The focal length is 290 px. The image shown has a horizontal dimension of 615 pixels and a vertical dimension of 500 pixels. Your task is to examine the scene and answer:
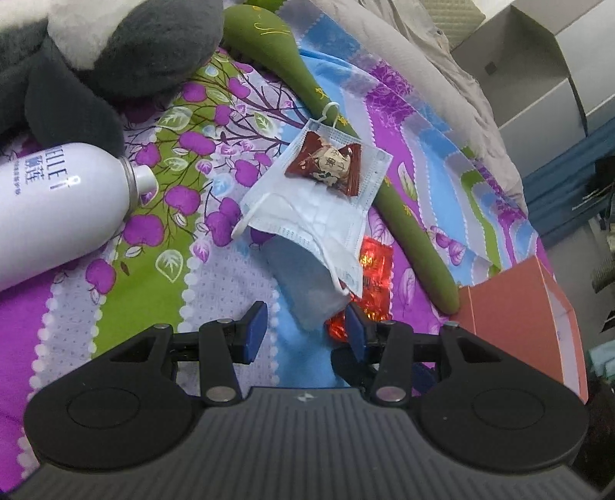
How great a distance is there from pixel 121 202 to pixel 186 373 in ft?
0.309

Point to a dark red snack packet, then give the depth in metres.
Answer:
(327, 164), 0.240 metres

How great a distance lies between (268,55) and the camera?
26.5 cm

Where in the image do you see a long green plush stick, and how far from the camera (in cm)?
(346, 127), 27.3 cm

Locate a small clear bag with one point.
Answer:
(307, 284)

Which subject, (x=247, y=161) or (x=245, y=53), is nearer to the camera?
(x=247, y=161)

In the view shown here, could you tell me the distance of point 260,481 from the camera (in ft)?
0.116

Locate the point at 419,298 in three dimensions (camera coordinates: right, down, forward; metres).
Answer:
(0.113, 0.058, 0.271)

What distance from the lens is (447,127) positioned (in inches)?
18.36

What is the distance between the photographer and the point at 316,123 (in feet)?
0.886

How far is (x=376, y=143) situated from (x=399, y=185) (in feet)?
0.196

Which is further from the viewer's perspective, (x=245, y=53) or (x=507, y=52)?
(x=507, y=52)

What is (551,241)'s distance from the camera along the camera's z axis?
1.710 meters

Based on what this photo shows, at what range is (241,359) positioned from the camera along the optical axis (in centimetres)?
9.7

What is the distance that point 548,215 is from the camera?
1.682 metres

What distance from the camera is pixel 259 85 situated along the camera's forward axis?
25.5 centimetres

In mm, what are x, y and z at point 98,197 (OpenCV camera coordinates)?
(-99, -21, 109)

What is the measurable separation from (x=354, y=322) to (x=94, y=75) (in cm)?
19.3

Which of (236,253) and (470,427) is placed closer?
(470,427)

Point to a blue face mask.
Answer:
(307,207)

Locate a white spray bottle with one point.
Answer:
(57, 207)

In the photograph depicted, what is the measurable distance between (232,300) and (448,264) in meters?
0.276

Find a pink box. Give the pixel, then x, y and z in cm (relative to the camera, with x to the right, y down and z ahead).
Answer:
[518,307], at (20.6, 6.5, 22.0)
